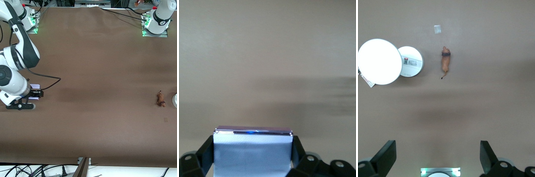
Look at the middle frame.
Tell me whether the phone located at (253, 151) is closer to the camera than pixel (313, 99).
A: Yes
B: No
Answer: A
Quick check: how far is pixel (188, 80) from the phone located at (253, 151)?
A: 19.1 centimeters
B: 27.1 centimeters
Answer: B
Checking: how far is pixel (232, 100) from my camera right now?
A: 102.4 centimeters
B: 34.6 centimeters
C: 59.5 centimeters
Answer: B
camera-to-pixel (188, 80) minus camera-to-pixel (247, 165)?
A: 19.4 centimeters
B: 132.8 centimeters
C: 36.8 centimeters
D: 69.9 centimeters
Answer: A
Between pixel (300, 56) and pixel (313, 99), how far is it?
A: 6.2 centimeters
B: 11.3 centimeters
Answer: B
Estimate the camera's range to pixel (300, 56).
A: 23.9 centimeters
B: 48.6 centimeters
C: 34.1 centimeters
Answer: C
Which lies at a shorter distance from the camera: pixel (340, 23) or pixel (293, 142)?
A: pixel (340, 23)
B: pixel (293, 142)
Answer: B
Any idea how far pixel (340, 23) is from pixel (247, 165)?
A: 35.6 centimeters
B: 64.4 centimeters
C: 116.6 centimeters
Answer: A
